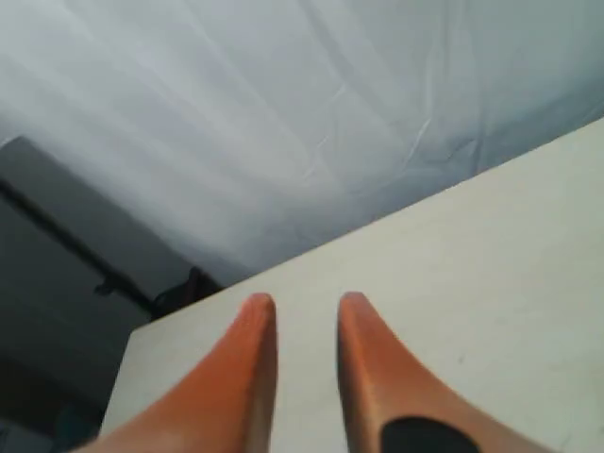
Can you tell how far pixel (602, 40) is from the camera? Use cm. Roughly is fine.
About 62 centimetres
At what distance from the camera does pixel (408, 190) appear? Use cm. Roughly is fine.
About 75 centimetres
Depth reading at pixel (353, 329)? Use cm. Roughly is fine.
About 10 centimetres
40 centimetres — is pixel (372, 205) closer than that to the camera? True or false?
False
